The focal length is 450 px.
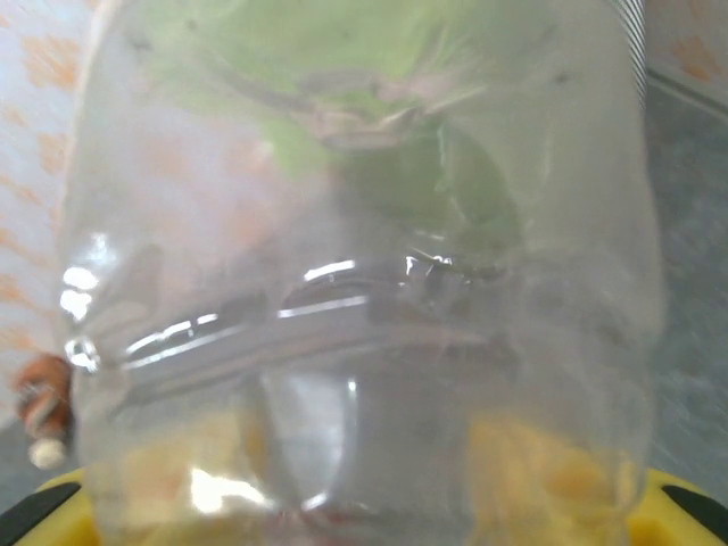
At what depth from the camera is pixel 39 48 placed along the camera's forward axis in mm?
408

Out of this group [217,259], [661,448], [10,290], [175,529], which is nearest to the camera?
[175,529]

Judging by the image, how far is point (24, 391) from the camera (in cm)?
58.9

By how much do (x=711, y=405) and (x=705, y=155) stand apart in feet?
0.634

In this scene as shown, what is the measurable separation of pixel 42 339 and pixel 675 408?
2.433 feet

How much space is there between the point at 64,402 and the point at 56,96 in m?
0.403

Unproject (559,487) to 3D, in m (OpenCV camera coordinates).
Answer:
(0.031, 0.036, 0.072)

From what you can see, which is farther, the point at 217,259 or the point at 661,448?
the point at 661,448

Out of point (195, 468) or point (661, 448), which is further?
point (661, 448)

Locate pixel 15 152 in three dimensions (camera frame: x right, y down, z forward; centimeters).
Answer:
(-36.9, -12.2, 46.1)

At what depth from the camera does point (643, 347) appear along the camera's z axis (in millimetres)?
282

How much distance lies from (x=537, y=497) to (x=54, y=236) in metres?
0.622

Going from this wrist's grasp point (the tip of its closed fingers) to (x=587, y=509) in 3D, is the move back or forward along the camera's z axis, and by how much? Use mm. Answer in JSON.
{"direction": "back", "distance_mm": 36}

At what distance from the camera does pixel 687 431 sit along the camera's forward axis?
24.9cm

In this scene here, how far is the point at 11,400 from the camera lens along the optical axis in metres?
0.690

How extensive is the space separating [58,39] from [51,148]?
0.376ft

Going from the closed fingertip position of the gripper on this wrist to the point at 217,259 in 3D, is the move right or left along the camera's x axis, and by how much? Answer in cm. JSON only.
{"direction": "left", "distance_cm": 5.8}

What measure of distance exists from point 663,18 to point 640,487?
0.500 metres

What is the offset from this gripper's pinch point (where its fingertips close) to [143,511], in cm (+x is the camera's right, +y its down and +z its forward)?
(-3.0, -0.4, -3.6)

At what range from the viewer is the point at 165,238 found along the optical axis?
17.4 centimetres

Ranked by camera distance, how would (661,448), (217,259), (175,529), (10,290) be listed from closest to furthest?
1. (175,529)
2. (217,259)
3. (661,448)
4. (10,290)

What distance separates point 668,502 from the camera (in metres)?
0.059

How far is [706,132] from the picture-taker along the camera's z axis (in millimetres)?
343

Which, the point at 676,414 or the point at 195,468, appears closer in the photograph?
the point at 195,468

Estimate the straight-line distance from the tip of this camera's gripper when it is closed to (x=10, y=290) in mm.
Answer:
657

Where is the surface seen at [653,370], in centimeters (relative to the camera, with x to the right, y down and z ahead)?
(17.7, 6.3, 27.4)

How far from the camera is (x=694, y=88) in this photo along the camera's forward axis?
1.341 feet
